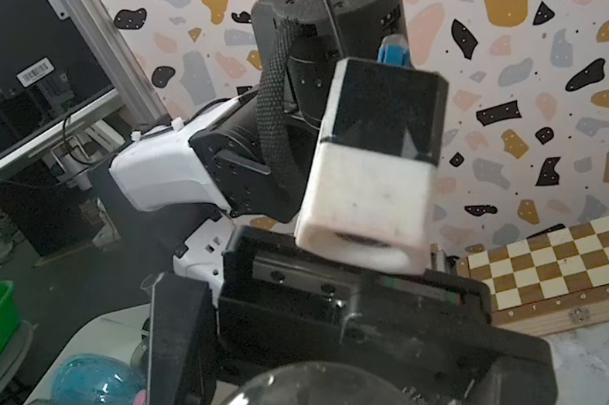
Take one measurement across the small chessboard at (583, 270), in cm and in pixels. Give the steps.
True size ~ 11.4 cm
Opposite edges: (573, 226), (596, 322)
Size in the image = sqrt((596 - 573)**2 + (322 - 226)**2) = 99 px
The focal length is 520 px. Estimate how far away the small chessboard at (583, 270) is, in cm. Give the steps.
Depth = focal length * true size / size in the image = 520 * 11.4 / 99 = 59.9 cm
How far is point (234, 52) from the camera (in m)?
0.69
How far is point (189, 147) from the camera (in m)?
0.36
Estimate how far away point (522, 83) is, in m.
0.65
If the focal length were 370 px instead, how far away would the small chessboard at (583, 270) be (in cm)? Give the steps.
Depth = focal length * true size / size in the image = 370 * 11.4 / 99 = 42.6 cm
